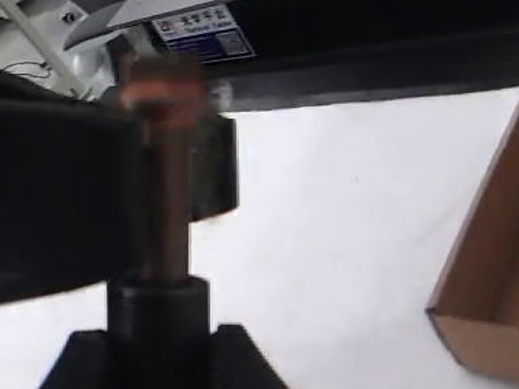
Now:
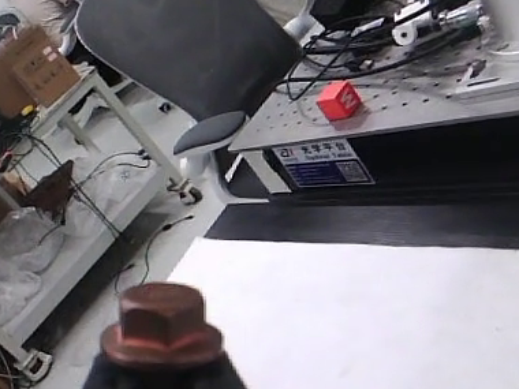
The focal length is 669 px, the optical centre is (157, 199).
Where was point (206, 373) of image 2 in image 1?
on the gripper
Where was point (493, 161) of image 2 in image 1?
[371, 17]
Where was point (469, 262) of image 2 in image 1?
[341, 117]
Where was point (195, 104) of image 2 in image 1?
out of view
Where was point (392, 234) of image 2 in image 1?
[269, 97]
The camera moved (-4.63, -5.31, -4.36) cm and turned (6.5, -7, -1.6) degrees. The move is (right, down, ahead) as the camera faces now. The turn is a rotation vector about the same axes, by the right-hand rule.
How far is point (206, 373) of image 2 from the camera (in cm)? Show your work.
Match in image 1: it moves with the camera, so can't triangulate
Estimated depth ≈ 10.3 cm
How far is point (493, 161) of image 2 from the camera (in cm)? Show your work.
Match in image 1: (371, 17)
Lens distortion: small
Without the rotation = (371, 17) rotated by (-6.5, 7, 1.6) degrees = (463, 97)
Disparity in y = 97 − 161 = -64 px
Pixels from centre = 97 − 199 = -102 px
Depth = (focal length × move down − pixels from centre × move ahead) / disparity = (669 × (-5.31) − (-102) × (-4.36)) / (-64) = (-3552.39 − 444.72) / (-64) = -3997.11 / (-64) = 62.5 cm
